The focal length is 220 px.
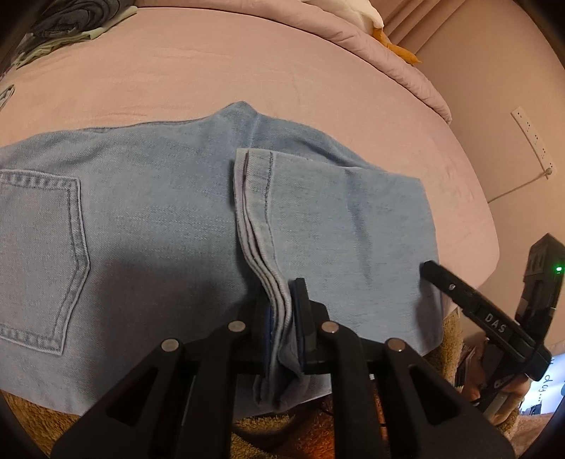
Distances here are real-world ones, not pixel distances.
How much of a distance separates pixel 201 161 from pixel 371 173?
0.137m

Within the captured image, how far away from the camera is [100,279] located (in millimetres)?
79

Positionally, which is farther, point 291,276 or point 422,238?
point 422,238

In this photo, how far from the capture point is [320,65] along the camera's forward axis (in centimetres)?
28.9

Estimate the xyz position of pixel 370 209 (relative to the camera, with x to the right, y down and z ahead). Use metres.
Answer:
(0.069, -0.018, 0.163)

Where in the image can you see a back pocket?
(39,261)

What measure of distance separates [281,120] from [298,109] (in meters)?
0.068

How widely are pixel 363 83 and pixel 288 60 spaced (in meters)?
0.184

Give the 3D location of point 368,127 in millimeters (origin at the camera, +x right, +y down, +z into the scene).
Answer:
(117, -143, 257)

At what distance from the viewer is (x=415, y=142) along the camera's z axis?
12.95 inches

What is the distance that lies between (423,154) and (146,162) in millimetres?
416

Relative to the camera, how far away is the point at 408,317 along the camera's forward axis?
0.501 ft

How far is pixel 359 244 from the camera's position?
15.0cm

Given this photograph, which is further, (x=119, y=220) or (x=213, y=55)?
(x=213, y=55)

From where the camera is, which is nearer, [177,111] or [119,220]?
[119,220]

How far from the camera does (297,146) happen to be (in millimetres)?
156

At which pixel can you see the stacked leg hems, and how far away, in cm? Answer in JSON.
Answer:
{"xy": [261, 247], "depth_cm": 11.7}

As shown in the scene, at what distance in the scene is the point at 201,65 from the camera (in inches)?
6.73

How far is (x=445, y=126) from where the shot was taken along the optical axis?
614mm
